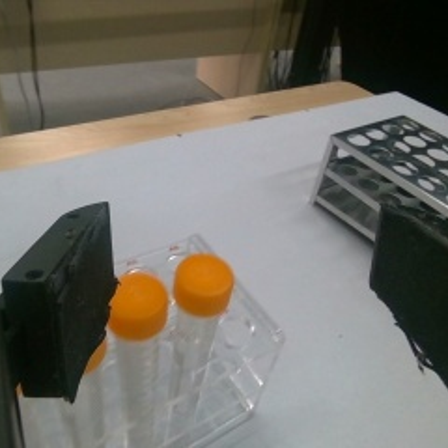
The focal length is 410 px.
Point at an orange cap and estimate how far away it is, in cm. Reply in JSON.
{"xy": [206, 277], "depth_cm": 13.7}
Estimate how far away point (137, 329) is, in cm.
12.9
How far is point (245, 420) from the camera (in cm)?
22.5
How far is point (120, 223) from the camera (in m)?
0.341
